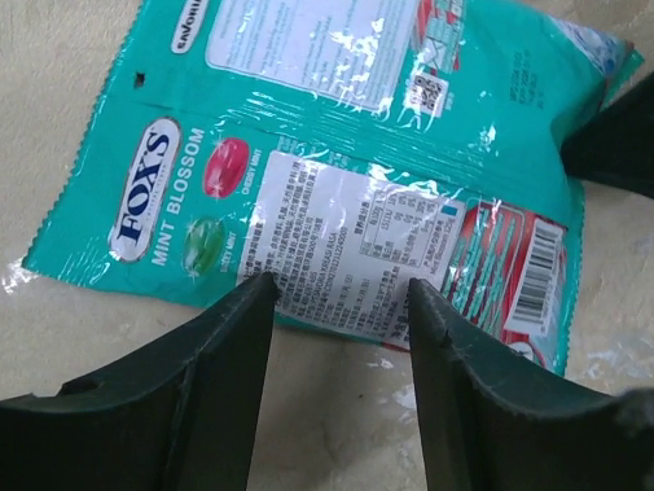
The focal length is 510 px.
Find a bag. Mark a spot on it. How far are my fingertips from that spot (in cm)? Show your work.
Where the fingertips would meet: at (340, 292), depth ≈ 14.8 cm
Bag: at (336, 141), depth ≈ 14.6 cm
Forward = object depth - fingertip depth = 14.6 - 14.8 = -0.2 cm
Right of the fingertips ≈ -0.1 cm
Down from the fingertips ≈ -4.4 cm
Straight-line distance = √(forward² + right² + down²) = √((-0.2)² + (-0.1)² + (-4.4)²) = 4.4 cm
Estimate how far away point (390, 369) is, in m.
0.172
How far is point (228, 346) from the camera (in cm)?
10.0
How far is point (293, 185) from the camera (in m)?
0.145
